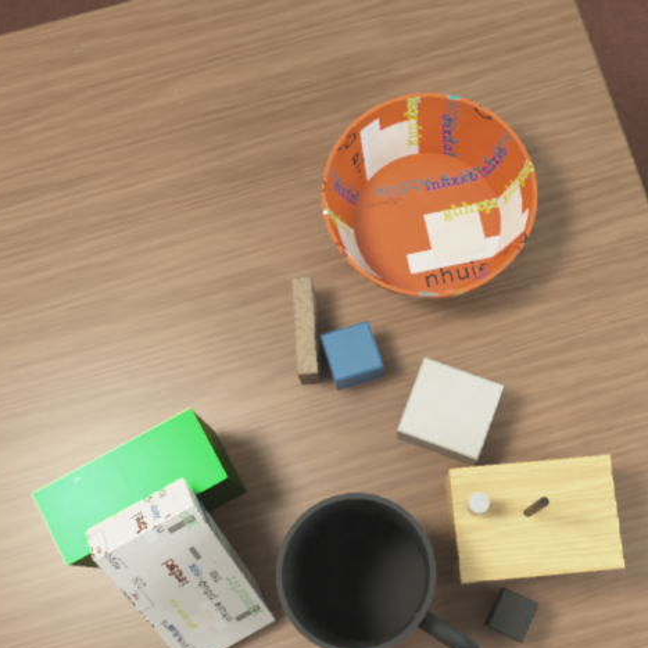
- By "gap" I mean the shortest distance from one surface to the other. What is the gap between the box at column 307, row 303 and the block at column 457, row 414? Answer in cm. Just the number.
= 5.6
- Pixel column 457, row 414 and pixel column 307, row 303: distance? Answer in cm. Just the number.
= 11.2
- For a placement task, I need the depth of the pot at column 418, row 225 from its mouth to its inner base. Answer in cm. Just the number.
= 5.0
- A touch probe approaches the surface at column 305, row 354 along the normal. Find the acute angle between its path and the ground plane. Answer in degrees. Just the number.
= 90
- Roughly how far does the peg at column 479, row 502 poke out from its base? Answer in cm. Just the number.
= 2.3
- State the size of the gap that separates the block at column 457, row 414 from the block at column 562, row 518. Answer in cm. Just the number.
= 0.7
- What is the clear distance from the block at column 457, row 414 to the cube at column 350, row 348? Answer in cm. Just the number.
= 2.1
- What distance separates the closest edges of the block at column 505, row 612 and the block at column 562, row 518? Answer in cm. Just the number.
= 0.4
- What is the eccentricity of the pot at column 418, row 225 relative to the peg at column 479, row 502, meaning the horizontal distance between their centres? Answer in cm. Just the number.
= 18.6
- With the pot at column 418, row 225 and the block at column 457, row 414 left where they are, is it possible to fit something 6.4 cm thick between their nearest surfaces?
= No
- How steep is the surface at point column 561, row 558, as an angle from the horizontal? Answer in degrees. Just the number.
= 0
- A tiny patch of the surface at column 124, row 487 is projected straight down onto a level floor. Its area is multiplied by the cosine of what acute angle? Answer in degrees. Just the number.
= 0
